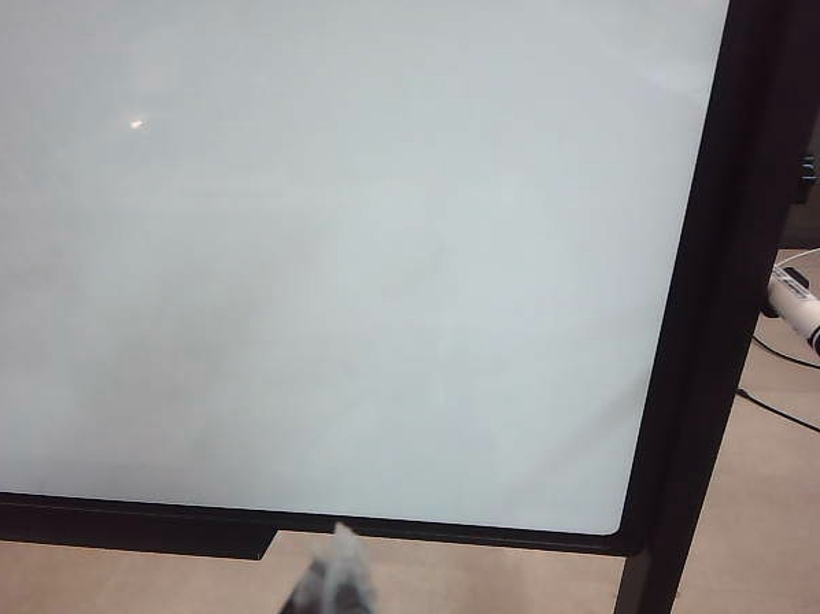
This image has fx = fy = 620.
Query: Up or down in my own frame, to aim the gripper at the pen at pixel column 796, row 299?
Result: Down.
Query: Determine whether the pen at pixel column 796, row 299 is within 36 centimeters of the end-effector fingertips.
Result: Yes.
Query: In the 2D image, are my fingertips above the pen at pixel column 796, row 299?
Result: No.
